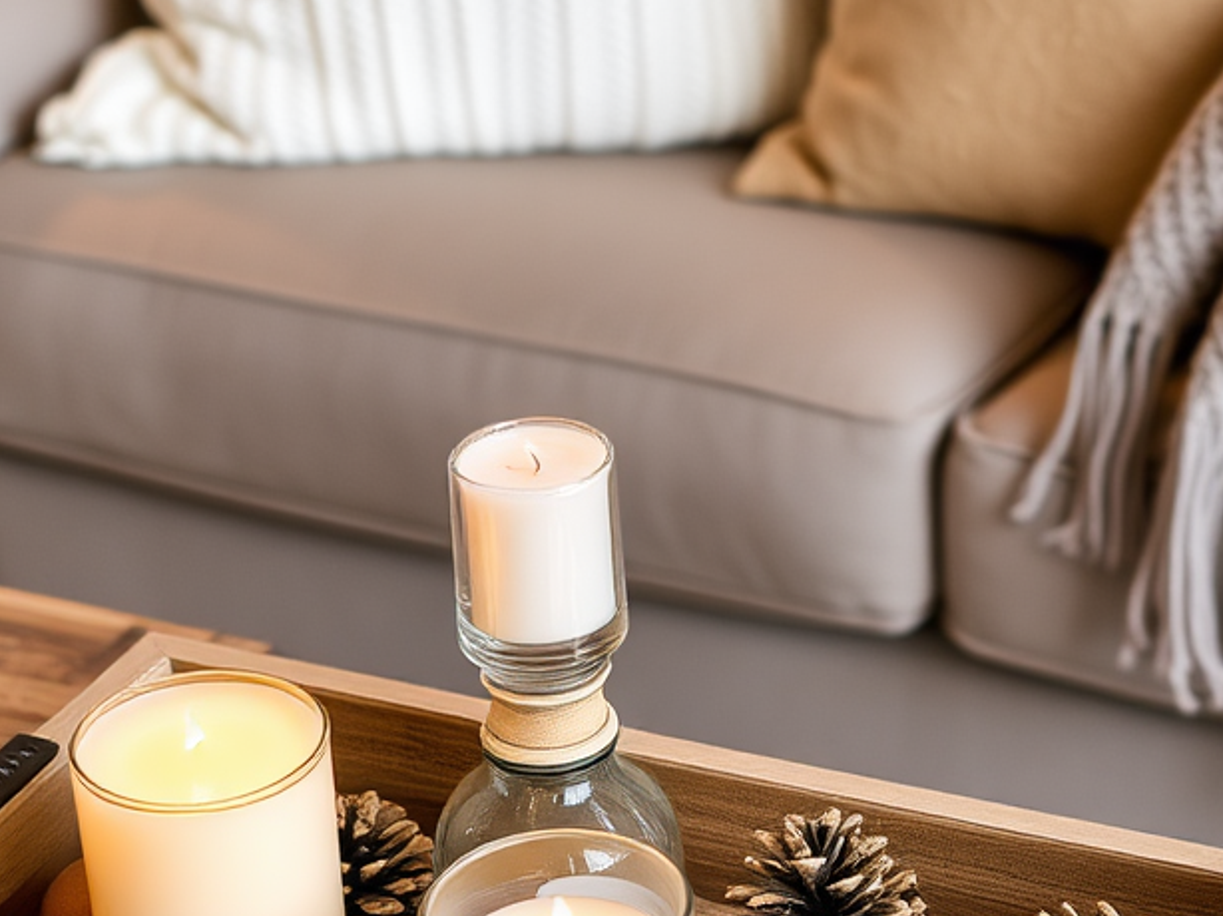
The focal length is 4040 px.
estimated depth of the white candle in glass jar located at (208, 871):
1.4m
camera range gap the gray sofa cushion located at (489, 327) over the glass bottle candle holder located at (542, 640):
0.8m
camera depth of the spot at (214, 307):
2.2m
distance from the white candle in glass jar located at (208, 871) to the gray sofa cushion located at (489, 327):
0.7m
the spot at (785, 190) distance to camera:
2.2m
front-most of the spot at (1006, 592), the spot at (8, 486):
The spot at (1006, 592)
